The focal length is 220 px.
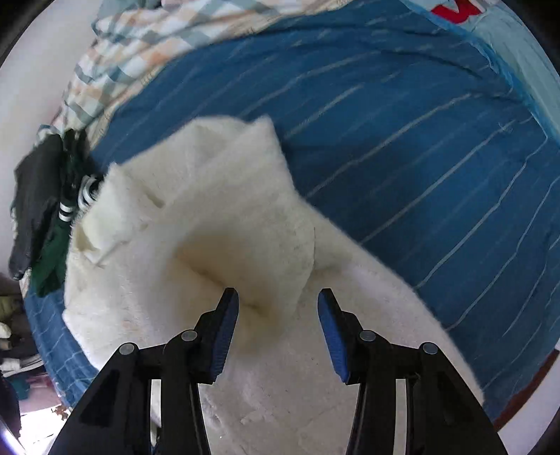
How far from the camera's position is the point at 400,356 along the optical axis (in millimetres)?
61

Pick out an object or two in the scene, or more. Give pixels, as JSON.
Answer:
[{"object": "checked cloth", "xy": [137, 43]}, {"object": "dark green garment", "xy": [53, 260]}, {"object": "white fleece coat", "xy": [194, 253]}]

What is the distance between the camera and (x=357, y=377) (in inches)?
2.35

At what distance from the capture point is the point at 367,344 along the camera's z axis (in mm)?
68

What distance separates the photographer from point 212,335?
0.08 metres

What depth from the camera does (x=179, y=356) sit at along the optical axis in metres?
0.06

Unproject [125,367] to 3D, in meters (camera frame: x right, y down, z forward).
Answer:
(-0.054, 0.048, 0.050)

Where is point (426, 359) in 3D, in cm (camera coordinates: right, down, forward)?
(5.4, 4.8, 5.6)

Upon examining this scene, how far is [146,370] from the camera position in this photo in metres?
0.06

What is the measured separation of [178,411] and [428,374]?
8.0cm

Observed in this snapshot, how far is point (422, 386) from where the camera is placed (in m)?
0.04

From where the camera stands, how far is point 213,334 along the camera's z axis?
78 mm
